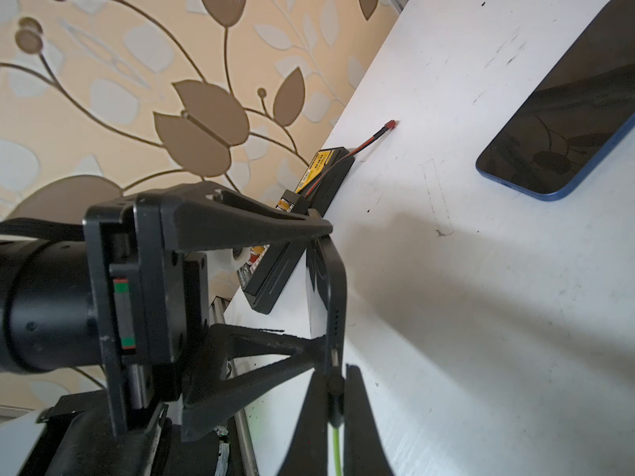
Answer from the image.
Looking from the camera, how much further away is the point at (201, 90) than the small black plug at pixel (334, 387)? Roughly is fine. 384 mm
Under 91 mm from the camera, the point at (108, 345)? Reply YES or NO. NO
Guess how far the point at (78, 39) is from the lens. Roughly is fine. 394 mm
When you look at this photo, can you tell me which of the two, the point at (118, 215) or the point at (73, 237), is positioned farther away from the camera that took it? The point at (73, 237)
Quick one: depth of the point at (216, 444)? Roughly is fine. 269 mm
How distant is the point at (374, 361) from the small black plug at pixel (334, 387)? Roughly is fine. 131 mm
